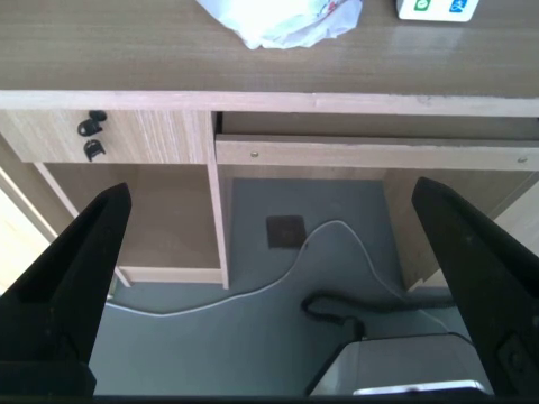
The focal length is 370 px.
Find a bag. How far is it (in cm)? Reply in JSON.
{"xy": [282, 24], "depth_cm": 40.2}
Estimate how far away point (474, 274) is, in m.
0.094
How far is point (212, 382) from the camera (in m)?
0.829
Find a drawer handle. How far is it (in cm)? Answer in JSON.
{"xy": [90, 128], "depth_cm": 42.8}
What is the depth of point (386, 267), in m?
0.962
